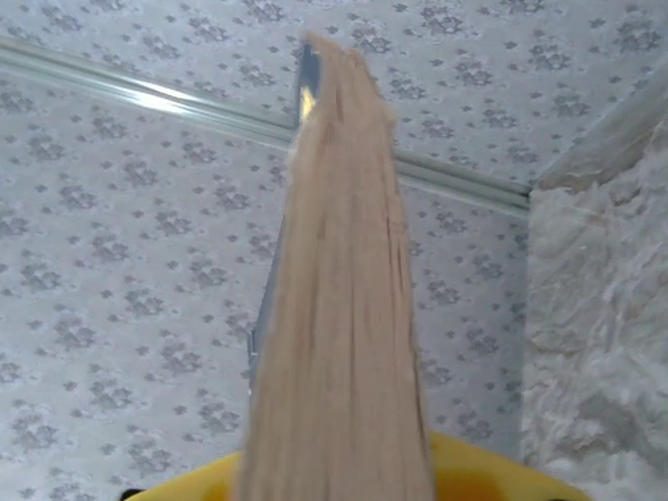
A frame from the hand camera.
Which is at a greater distance from the camera, the point at (373, 295) or the point at (21, 193)?
Answer:
It would be the point at (21, 193).
How far back from the lens is the point at (504, 89)?
Answer:
Looks like 0.631 metres.
Measure the point at (21, 193) to the point at (504, 89), straight line.
Answer:
About 0.631 metres.
Could you estimate how far the point at (590, 403) is from the camera?
Answer:
It's about 0.503 metres away.
Need depth of the point at (250, 29) from the camera.
Answer:
Somewhere near 0.628 metres.
what is distance between the point at (159, 423) and the point at (373, 295)
Answer:
I'd say 0.606 metres.
